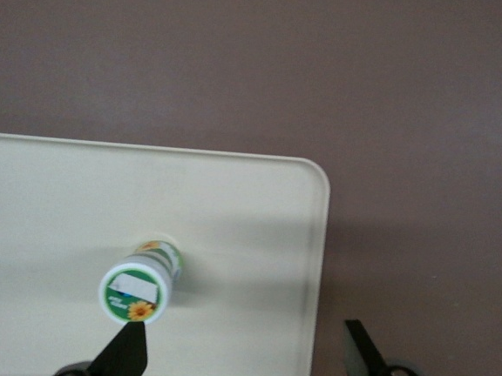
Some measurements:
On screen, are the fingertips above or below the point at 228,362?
above
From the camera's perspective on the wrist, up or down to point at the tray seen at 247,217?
up
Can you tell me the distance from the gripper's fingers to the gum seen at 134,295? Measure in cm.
13.7 centimetres
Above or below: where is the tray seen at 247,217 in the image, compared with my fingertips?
above
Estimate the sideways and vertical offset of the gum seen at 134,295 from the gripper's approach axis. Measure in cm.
left 9.2 centimetres / down 2.7 centimetres
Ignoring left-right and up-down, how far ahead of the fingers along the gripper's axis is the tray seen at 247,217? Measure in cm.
20.1 centimetres
